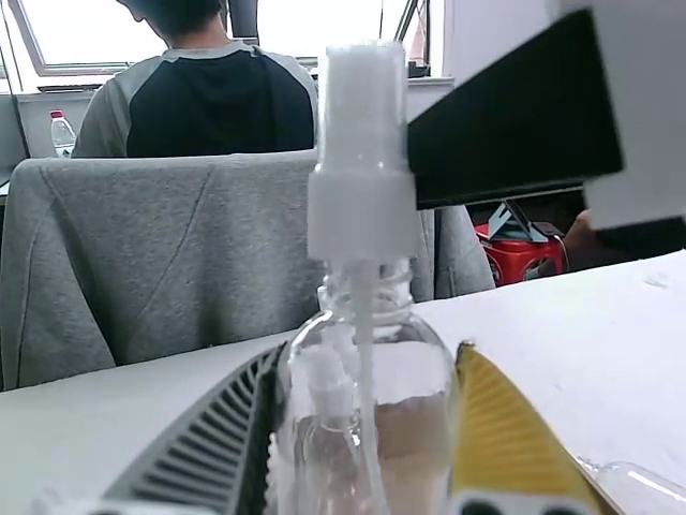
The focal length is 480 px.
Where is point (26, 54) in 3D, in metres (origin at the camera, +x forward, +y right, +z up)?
(1.516, -1.002, 0.643)

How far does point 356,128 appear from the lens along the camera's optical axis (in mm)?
98

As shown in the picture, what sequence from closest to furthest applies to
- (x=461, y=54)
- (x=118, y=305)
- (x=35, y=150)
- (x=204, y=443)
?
(x=204, y=443) → (x=118, y=305) → (x=35, y=150) → (x=461, y=54)

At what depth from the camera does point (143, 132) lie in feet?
2.188

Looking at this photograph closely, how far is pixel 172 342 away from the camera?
490 millimetres

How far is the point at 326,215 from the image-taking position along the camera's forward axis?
0.337 feet

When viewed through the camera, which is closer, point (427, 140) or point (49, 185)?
point (427, 140)

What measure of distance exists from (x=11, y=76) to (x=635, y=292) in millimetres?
1750

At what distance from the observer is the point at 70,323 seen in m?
0.449

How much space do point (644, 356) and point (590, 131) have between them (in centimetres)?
47.5

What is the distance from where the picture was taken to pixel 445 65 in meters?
2.365

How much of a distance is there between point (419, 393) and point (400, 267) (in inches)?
1.16

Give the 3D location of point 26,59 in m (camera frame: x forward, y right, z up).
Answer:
(1.520, -1.004, 0.628)

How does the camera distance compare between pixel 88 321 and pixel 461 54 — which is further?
pixel 461 54

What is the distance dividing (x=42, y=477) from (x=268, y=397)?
1.091ft

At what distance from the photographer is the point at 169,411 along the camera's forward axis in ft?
1.355

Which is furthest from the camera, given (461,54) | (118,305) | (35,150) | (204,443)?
(461,54)

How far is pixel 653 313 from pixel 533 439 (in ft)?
1.760

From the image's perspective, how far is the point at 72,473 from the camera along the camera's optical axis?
35.1 centimetres

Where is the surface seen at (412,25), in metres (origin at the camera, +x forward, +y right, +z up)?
(2.318, 0.321, 1.116)

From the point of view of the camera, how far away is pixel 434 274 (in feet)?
1.966

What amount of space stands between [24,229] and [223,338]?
0.205 metres

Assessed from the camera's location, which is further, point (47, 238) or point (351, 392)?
point (47, 238)
